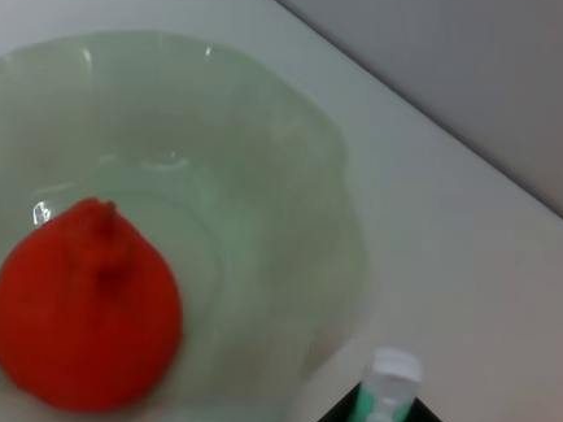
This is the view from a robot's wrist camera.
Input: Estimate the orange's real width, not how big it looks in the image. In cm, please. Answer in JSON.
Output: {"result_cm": 8.1}
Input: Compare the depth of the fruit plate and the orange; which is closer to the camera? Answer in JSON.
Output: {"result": "orange"}
